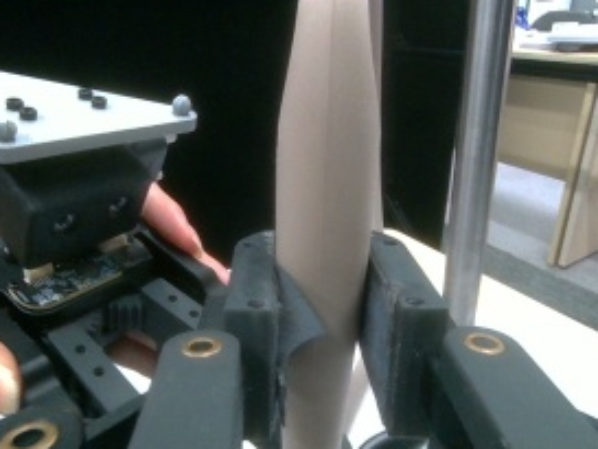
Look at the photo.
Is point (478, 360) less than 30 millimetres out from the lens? No
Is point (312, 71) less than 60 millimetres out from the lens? No
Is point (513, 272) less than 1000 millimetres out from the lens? No
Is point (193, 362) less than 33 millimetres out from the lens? No
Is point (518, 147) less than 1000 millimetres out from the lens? No
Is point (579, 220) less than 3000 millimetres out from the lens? Yes
